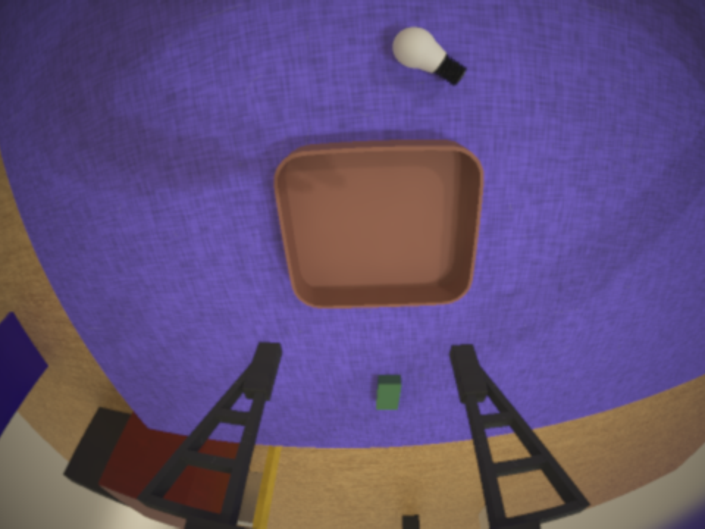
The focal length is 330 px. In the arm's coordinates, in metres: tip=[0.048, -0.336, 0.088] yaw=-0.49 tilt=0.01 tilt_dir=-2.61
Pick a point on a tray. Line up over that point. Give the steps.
Tray: at (379, 222)
Spot straight below the gripper: (368, 220)
Offset right in the picture ≈ 0.009 m
Offset up in the picture ≈ -0.001 m
Picture right, in the arm's axes = (cos(yaw), sin(yaw)) = (cos(-0.49), sin(-0.49)) = (0.882, -0.471)
Picture up, in the arm's axes = (-sin(yaw), cos(yaw)) = (0.471, 0.882)
Move = offset right × picture right + offset up × picture up = 0.009 × (0.882, -0.471) + (-0.001) × (0.471, 0.882) = (0.007, -0.005) m
Goal = tip + move = (0.048, -0.336) + (0.007, -0.005) = (0.055, -0.341) m
Length of the move = √(0.007² + (-0.005)²) = 0.009 m
Lined up before moving (within 0.02 m)? 0.009 < 0.02, so yes
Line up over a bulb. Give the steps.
Bulb: at (426, 55)
Spot straight below the gripper: (368, 220)
Offset right in the picture ≈ 0.034 m
Offset up in the picture ≈ 0.121 m
Picture right, in the arm's axes = (cos(yaw), sin(yaw)) = (cos(-0.49), sin(-0.49)) = (0.882, -0.471)
Picture up, in the arm's axes = (-sin(yaw), cos(yaw)) = (0.471, 0.882)
Move = offset right × picture right + offset up × picture up = 0.034 × (0.882, -0.471) + 0.121 × (0.471, 0.882) = (0.087, 0.091) m
Goal = tip + move = (0.048, -0.336) + (0.087, 0.091) = (0.135, -0.245) m
Length of the move = √(0.087² + 0.091²) = 0.126 m
Lined up before moving (within 0.02 m)? 0.126 ≥ 0.02, so no
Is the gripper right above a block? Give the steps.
Block: at (388, 391)
Spot straight below the gripper: (368, 220)
Offset right in the picture ≈ 0.024 m
Offset up in the picture ≈ -0.190 m
Picture right, in the arm's axes = (cos(yaw), sin(yaw)) = (cos(-0.49), sin(-0.49)) = (0.882, -0.471)
Picture up, in the arm's axes = (-sin(yaw), cos(yaw)) = (0.471, 0.882)
Move = offset right × picture right + offset up × picture up = 0.024 × (0.882, -0.471) + (-0.190) × (0.471, 0.882) = (-0.068, -0.179) m
Goal = tip + move = (0.048, -0.336) + (-0.068, -0.179) = (-0.020, -0.515) m
Length of the move = √((-0.068)² + (-0.179)²) = 0.191 m
Lined up (within 0.02 m)? 0.191 ≥ 0.02, so no
